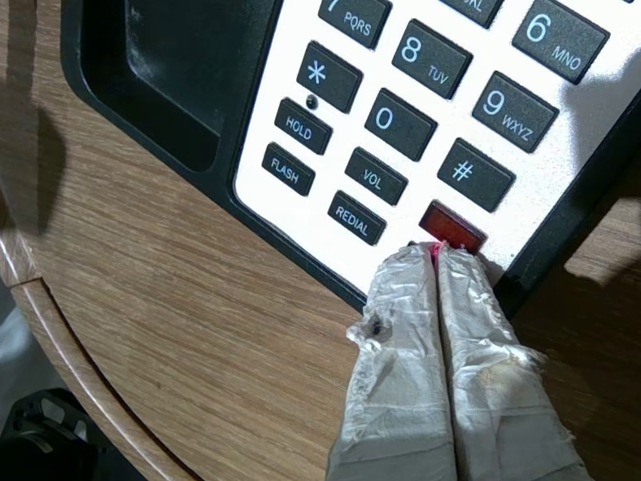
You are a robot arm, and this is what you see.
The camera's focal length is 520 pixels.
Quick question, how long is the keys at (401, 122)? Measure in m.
Best guess, 0.014 m.
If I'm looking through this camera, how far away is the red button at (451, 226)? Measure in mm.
Looks like 116 mm.
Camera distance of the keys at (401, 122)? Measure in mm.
Approximately 111 mm.
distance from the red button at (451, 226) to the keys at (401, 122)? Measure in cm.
About 2.5 cm.
